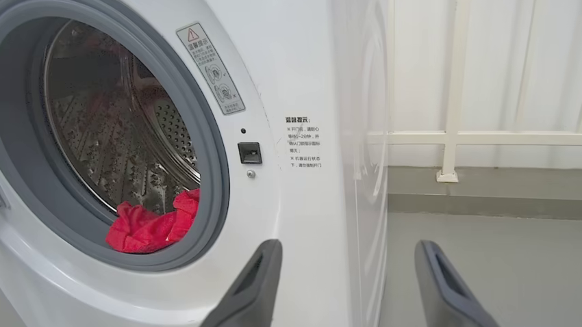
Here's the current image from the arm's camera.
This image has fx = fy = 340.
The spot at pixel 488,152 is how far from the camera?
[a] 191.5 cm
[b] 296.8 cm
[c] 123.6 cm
c
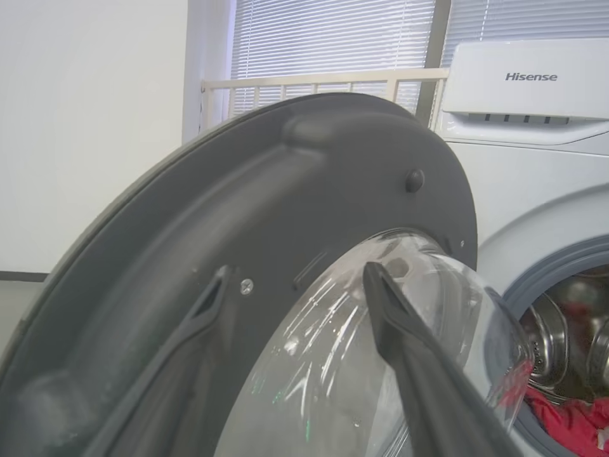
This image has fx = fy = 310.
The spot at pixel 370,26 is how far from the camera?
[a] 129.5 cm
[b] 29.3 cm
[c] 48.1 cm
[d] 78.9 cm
a
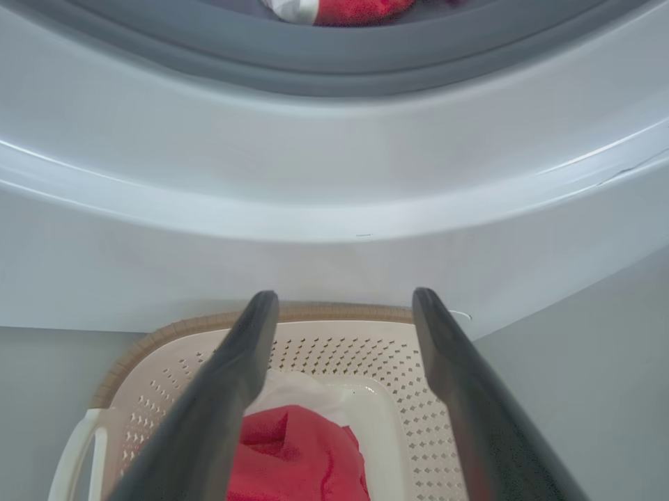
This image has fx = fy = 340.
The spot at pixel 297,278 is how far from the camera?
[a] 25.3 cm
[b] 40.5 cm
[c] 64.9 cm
a
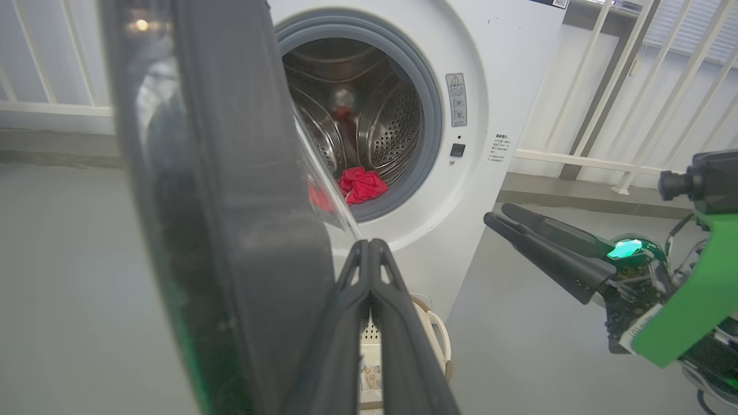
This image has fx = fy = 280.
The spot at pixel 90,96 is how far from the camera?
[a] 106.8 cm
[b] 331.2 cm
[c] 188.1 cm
a
